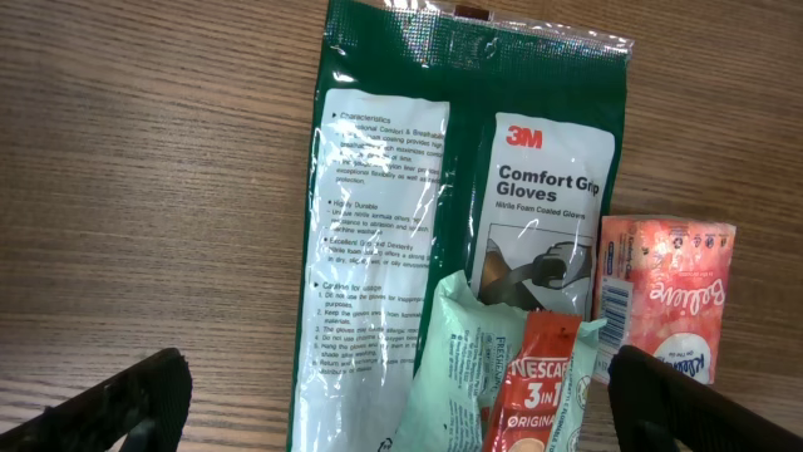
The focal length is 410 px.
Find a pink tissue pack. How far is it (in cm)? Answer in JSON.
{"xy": [665, 252], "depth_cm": 16.4}
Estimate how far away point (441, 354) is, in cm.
14.5
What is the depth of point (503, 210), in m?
0.17
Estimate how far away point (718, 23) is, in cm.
19.4
